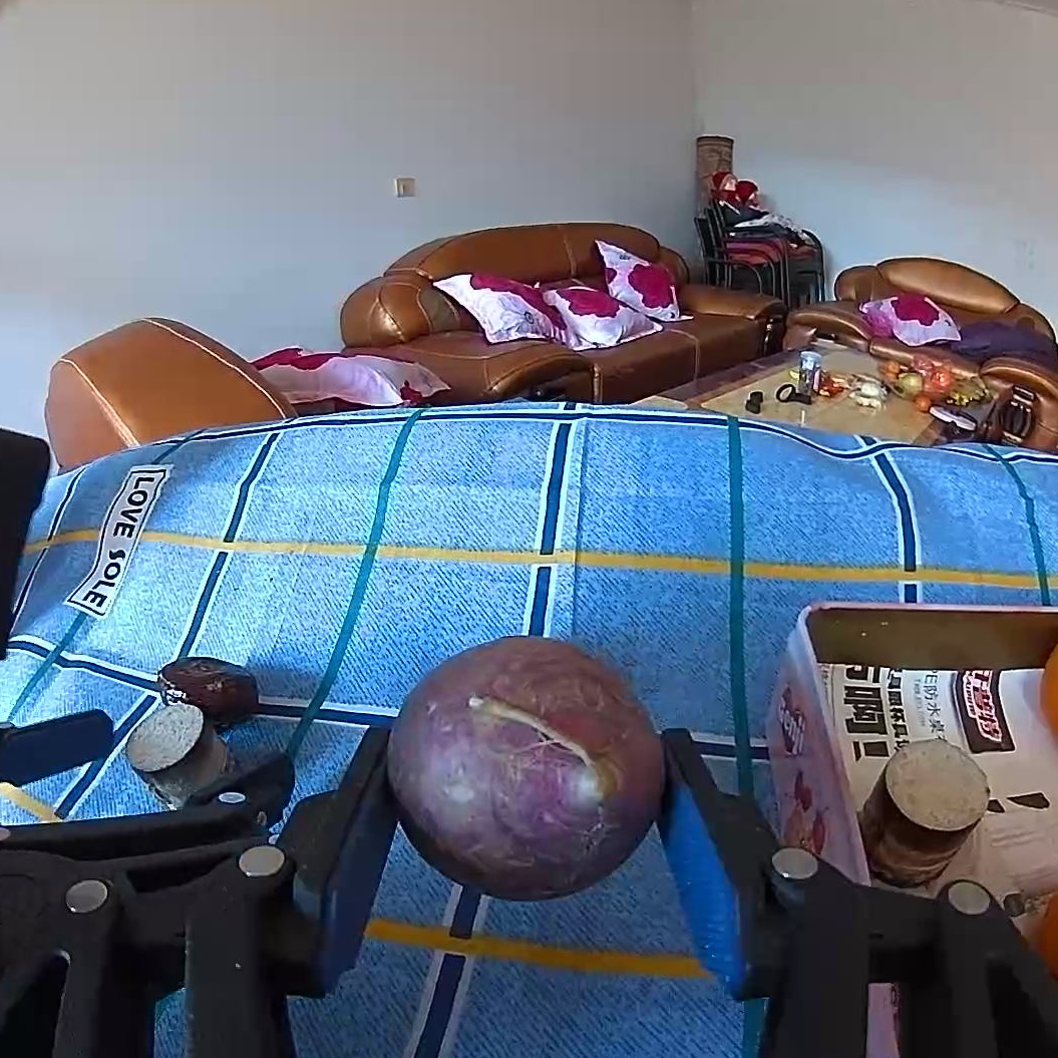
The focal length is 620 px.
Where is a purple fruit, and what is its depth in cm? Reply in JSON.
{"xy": [523, 758], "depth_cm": 8.6}
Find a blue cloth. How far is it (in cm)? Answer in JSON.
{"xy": [490, 1048], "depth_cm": 11.6}
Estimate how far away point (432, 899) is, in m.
0.156
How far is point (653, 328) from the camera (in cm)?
241.7
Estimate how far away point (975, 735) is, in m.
0.177
